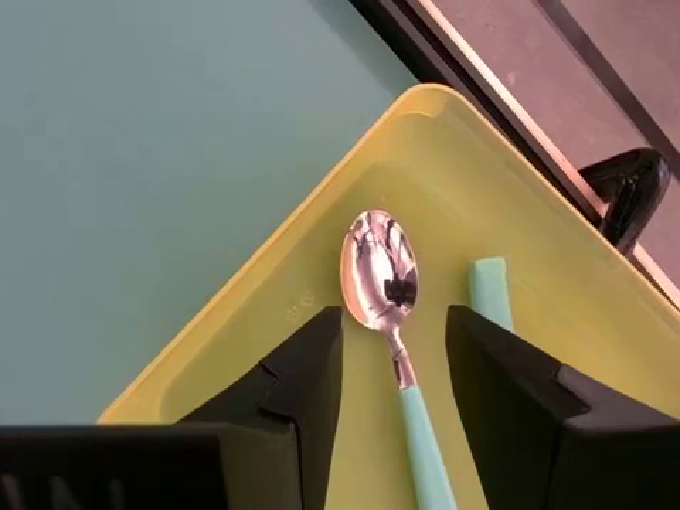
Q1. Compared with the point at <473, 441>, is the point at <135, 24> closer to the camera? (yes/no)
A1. no

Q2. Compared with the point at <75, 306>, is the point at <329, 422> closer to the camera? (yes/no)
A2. yes

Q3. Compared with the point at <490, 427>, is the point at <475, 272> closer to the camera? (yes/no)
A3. no

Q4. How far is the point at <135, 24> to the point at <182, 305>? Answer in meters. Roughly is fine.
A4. Roughly 0.14m in a straight line.

